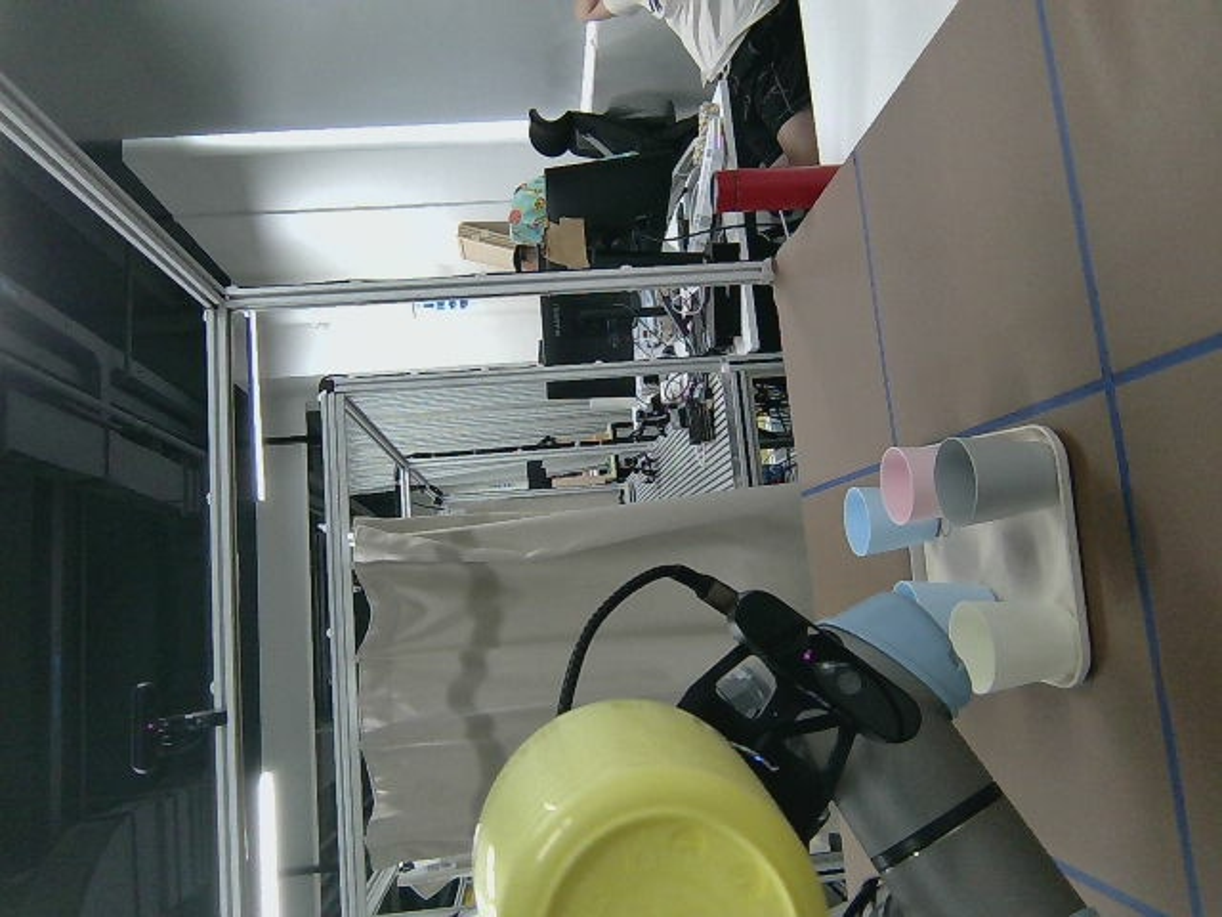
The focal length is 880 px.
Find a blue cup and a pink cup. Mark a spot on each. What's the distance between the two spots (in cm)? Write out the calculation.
Blue cup: at (871, 533), depth ≈ 93.1 cm
Pink cup: at (905, 476), depth ≈ 84.4 cm
Offset in the image plane ≈ 6.3 cm
Depth offset = 93.1 − 84.4 = 8.7 cm
Distance = √(offset in the image plane² + depth offset²) = √(6.3² + 8.7²) = 10.7 cm
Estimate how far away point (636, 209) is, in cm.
229.0
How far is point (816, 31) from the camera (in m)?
1.483
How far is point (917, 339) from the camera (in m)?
0.980
